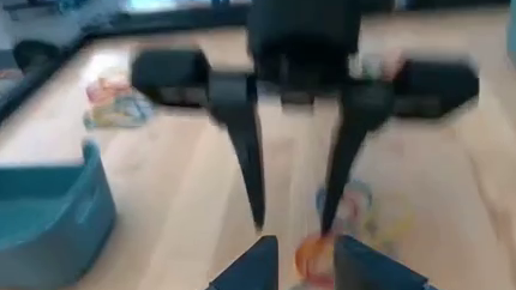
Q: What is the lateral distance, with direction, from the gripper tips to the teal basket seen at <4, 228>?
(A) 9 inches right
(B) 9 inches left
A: (B) 9 inches left
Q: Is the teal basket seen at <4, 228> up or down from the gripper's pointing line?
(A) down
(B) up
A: (A) down
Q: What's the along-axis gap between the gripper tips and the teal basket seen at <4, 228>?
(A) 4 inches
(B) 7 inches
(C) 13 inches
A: (B) 7 inches
